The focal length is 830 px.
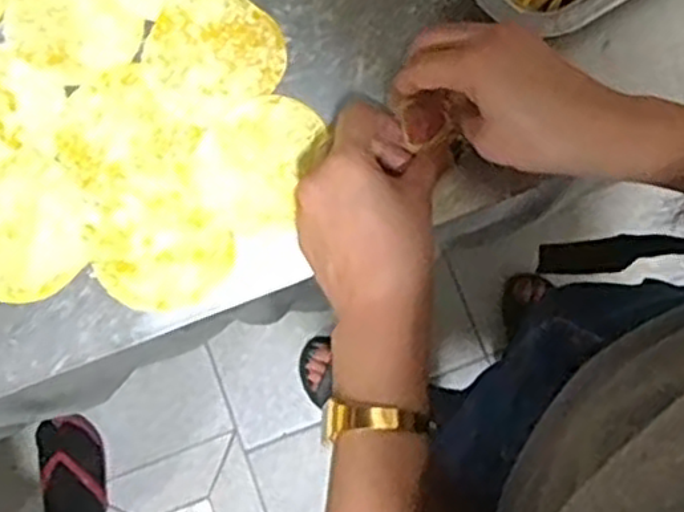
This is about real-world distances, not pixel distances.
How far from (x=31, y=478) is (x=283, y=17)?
3.256 feet

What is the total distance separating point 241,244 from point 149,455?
2.845 feet

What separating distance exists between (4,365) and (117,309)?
0.07 metres

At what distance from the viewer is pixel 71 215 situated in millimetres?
488

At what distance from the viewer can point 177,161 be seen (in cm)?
48.9

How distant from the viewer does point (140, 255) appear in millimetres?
488

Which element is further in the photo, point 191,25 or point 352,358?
point 191,25

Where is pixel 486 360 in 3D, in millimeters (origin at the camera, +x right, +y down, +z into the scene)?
(218, 153, 1279)

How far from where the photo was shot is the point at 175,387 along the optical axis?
1.26 m

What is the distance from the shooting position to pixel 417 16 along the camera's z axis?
498 millimetres

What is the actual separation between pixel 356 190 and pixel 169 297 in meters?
0.14

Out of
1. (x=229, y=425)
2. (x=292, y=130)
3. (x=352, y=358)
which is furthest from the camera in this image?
(x=229, y=425)

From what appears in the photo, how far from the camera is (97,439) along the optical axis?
1254mm

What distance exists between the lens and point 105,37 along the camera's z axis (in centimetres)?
49.4

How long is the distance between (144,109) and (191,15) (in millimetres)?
65

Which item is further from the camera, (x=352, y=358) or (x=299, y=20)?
(x=299, y=20)

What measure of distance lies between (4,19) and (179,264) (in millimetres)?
186

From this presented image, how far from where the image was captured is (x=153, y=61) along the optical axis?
49.1 cm

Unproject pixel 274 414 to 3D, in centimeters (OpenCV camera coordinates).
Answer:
(-10.2, 23.4, 128.4)

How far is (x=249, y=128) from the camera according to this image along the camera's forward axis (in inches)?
19.27

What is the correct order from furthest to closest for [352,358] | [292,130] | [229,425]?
[229,425], [292,130], [352,358]

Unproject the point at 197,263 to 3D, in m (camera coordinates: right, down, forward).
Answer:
(-0.085, 0.003, 0.488)

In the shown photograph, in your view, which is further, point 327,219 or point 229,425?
point 229,425
